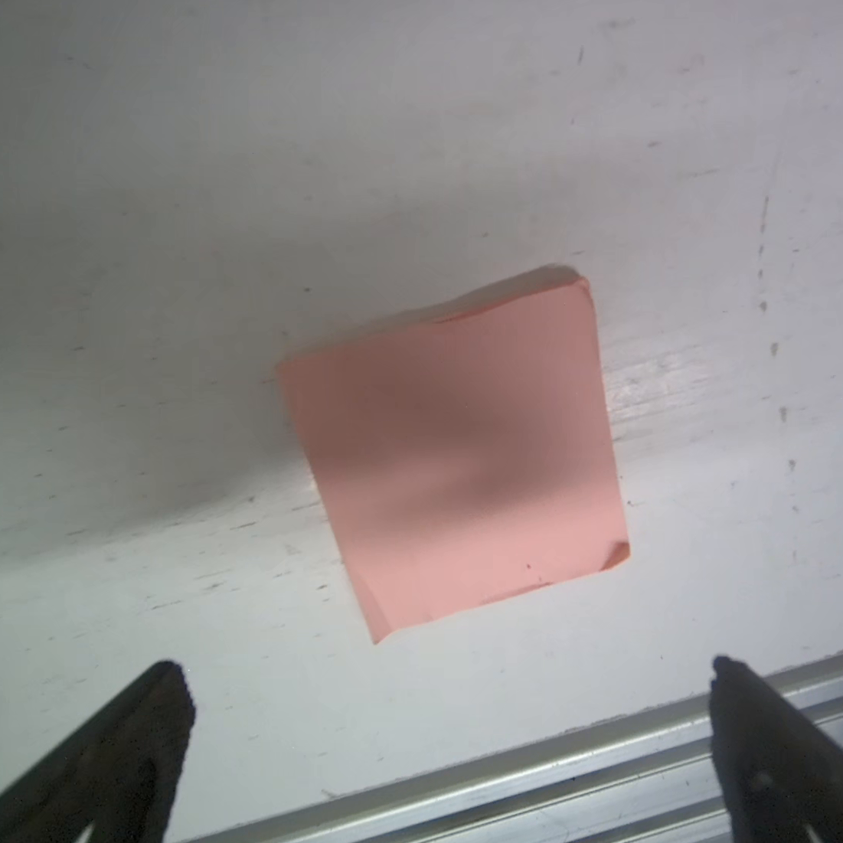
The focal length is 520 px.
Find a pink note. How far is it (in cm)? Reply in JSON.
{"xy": [450, 413], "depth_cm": 13.2}
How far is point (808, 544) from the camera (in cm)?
15.8
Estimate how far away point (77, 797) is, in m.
0.06
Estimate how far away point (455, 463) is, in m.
0.14
